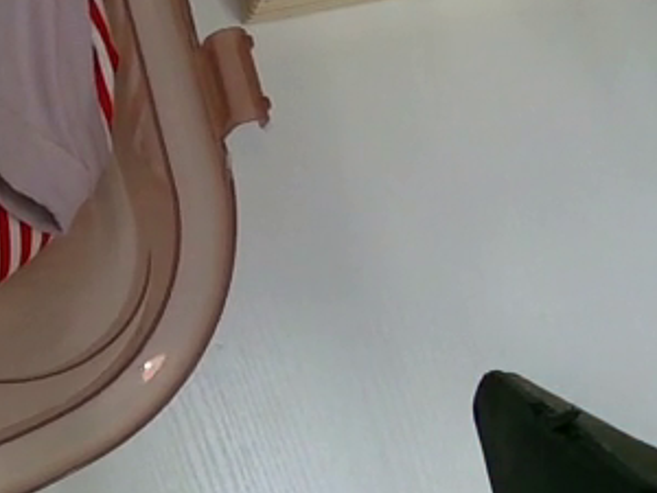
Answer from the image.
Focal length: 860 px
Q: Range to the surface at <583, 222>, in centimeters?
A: I'd say 48.2 centimeters.
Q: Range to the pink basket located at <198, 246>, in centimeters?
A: I'd say 31.4 centimeters.
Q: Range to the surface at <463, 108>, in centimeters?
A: I'd say 47.2 centimeters.
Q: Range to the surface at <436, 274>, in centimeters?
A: I'd say 44.8 centimeters.
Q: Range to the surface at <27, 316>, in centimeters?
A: I'd say 35.5 centimeters.
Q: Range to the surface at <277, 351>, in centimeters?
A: I'd say 41.4 centimeters.
